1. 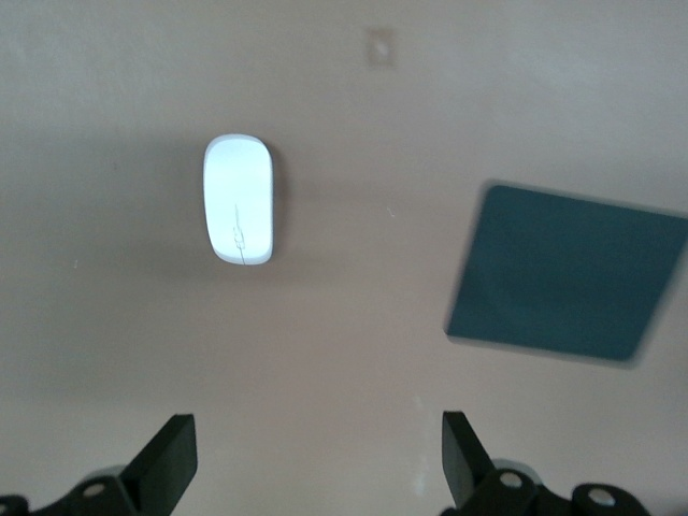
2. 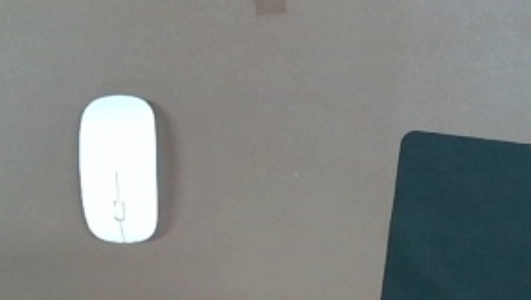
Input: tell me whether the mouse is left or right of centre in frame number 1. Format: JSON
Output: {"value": "left"}
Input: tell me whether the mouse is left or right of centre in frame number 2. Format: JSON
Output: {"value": "left"}
